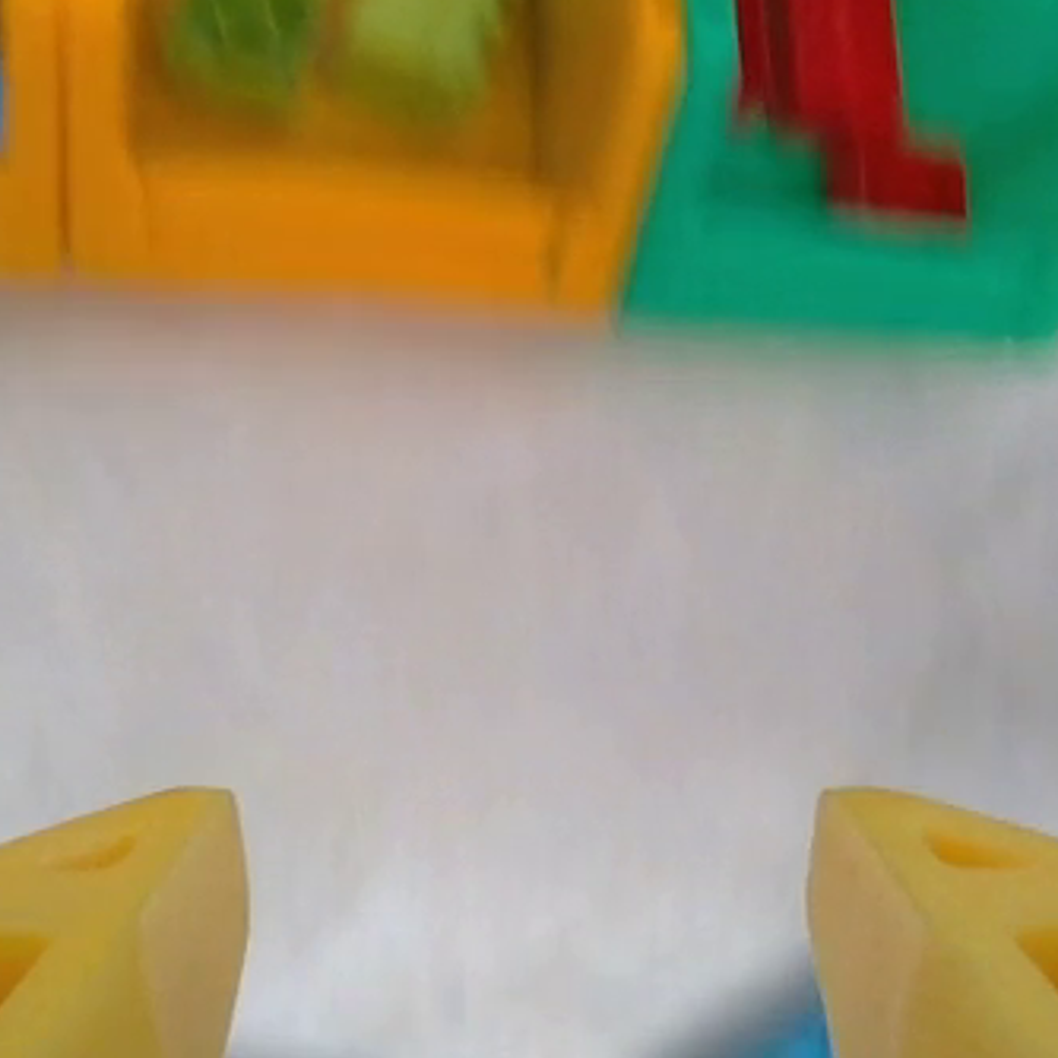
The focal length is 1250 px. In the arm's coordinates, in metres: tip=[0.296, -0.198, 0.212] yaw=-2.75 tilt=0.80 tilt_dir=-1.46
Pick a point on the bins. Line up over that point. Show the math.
Bins: at (343, 239)
Going straight down, the gripper lands at: (278, 809)
Offset right in the picture ≈ 0.004 m
Offset up in the picture ≈ 0.119 m
Picture right, in the arm's axes = (cos(yaw), sin(yaw)) = (cos(-2.75), sin(-2.75)) = (-0.924, -0.382)
Picture up, in the arm's axes = (-sin(yaw), cos(yaw)) = (0.382, -0.924)
Move = offset right × picture right + offset up × picture up = 0.004 × (-0.924, -0.382) + 0.119 × (0.382, -0.924) = (0.042, -0.111) m
Goal = tip + move = (0.296, -0.198) + (0.042, -0.111) = (0.338, -0.309) m
Length of the move = √(0.042² + (-0.111)²) = 0.119 m
Lined up already (within 0.02 m)? 0.119 ≥ 0.02, so no
